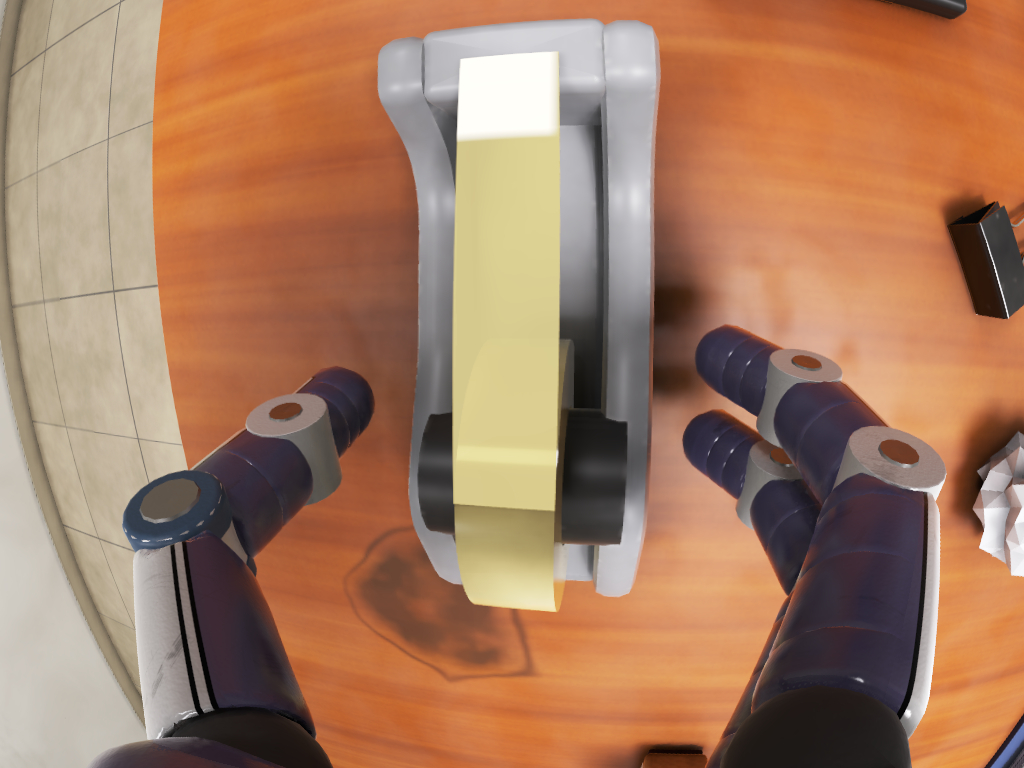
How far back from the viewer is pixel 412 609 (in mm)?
198

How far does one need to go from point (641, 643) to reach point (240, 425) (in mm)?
177

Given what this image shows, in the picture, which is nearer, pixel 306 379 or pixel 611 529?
pixel 611 529

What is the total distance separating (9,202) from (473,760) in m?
1.99

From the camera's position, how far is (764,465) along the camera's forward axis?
105 millimetres

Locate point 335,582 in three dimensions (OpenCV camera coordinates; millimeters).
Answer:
(-73, 82, 202)

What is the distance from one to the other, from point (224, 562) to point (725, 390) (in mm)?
103

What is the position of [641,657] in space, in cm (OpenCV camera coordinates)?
(5.1, 10.7, 18.5)

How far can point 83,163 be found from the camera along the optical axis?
100.4cm

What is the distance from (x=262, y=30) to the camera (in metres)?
0.15

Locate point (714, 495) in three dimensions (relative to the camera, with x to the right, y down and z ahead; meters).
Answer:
(0.066, 0.037, 0.163)

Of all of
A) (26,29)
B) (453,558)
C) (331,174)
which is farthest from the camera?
(26,29)

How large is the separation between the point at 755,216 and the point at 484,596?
0.412 feet

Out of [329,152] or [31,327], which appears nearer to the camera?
[329,152]

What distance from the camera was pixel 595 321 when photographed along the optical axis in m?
0.13

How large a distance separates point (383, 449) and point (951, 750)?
0.35 metres

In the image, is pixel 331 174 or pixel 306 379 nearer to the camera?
pixel 331 174

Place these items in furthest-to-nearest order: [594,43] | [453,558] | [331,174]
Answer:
[331,174], [453,558], [594,43]

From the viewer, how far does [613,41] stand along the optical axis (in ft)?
0.28

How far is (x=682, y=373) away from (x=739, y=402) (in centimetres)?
4.6

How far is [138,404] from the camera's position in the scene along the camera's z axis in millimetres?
1153

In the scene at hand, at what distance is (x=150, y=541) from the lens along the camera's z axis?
0.223 feet

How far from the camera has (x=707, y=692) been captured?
0.609 ft
